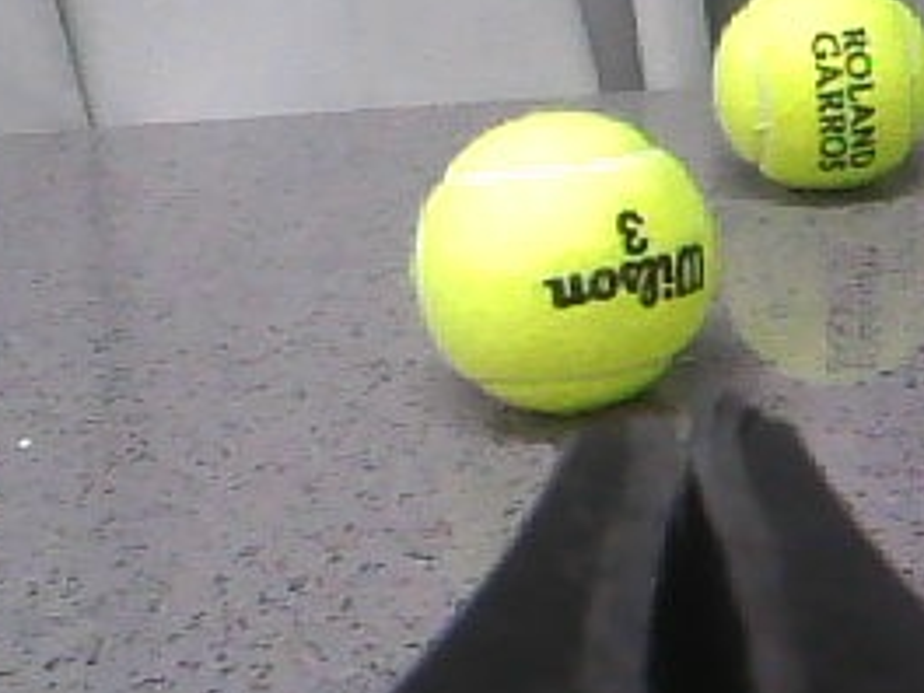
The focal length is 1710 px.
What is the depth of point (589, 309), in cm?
36.2
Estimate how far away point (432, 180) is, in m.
0.573
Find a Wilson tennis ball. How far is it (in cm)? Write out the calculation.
Pixel: (561, 250)
Edge pixels: (414, 262), (715, 262)
Apparent span = 715 - 414 = 301 px
Real span ≈ 6.6 cm
Distance = focal length · real span / apparent span = 1710 · 6.6 / 301 = 37.5 cm
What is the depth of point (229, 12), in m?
0.658
